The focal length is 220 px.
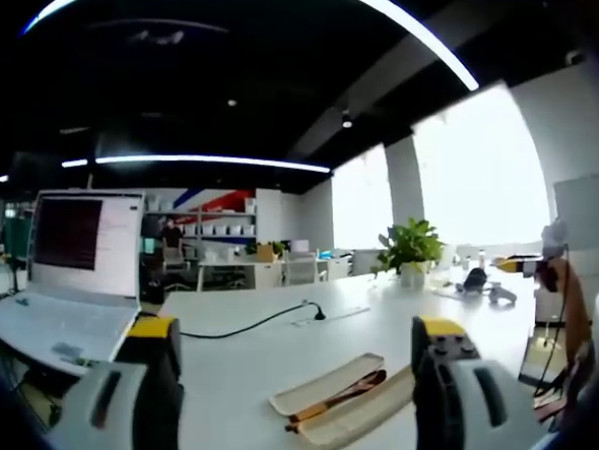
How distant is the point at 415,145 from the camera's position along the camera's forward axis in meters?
2.54

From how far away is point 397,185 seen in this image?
9.369 feet

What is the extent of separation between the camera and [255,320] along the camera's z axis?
629 millimetres

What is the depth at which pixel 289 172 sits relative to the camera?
5043 mm

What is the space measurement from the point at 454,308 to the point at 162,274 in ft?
13.76

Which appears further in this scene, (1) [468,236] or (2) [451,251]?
(1) [468,236]

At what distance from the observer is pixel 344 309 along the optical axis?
723 millimetres

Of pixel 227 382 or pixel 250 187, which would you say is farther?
pixel 250 187

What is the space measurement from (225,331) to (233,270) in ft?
11.35

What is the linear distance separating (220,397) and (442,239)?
274.5 centimetres

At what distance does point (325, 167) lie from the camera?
4.31 m

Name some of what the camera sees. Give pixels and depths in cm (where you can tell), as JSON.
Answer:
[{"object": "white counter", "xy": [230, 392], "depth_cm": 25.2}, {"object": "brown-handled utensil", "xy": [335, 400], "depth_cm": 23.3}, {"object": "open laptop", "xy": [73, 265]}, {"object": "potted plant", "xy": [410, 252], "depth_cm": 98.3}, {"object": "black cable", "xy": [246, 328]}]

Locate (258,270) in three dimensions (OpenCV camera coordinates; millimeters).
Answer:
(-554, 615, 2794)

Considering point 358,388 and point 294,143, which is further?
point 294,143

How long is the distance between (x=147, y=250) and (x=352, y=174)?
3855 millimetres

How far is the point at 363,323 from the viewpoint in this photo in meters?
0.57

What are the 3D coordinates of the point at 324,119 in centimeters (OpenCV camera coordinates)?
(34.4, -145.5, 267.2)

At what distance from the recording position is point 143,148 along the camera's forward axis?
2.90m
